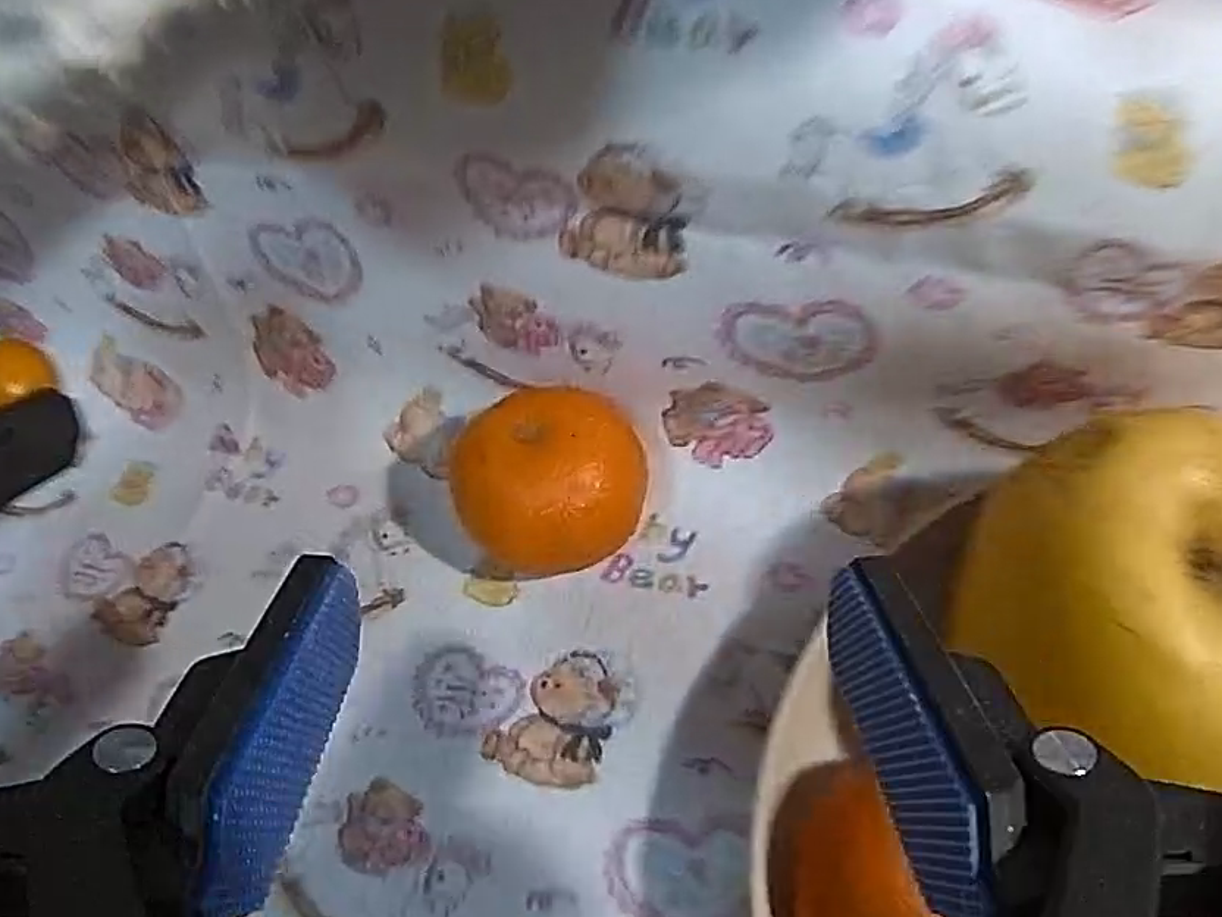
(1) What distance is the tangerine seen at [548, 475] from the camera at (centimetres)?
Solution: 21.5 centimetres
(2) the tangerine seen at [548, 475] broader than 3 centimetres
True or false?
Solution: true
